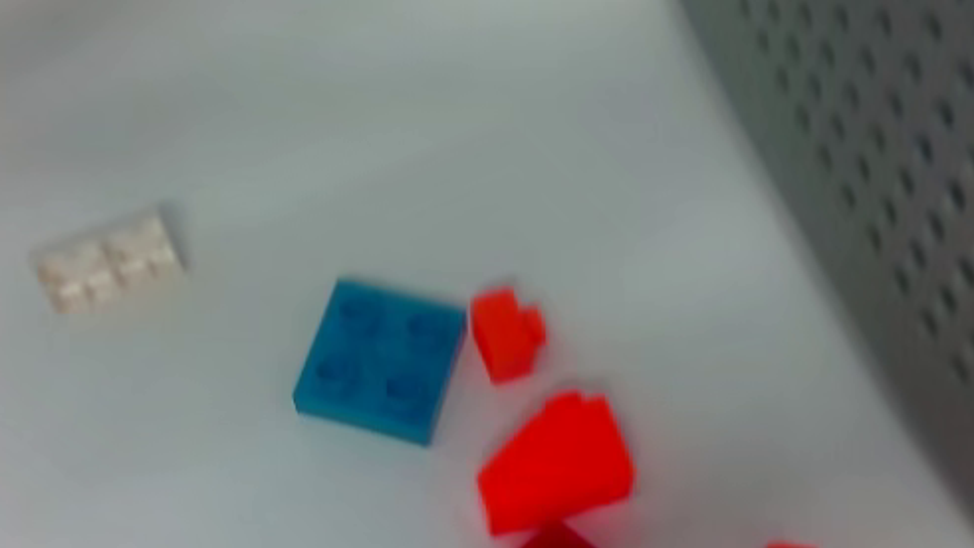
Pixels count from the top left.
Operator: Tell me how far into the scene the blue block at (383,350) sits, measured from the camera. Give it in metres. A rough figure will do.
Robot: 0.27 metres
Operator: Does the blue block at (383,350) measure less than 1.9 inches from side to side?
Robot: Yes
